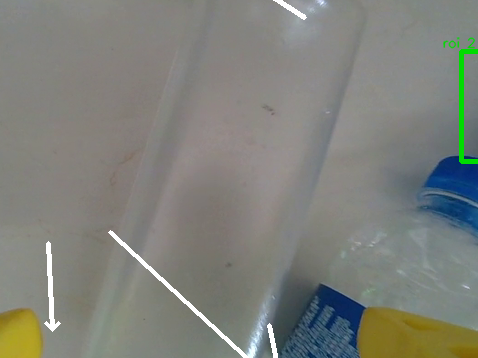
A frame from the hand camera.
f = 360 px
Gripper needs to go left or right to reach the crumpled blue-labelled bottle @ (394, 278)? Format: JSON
{"value": "right"}

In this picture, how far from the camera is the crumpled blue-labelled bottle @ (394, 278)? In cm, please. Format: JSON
{"value_cm": 15.2}

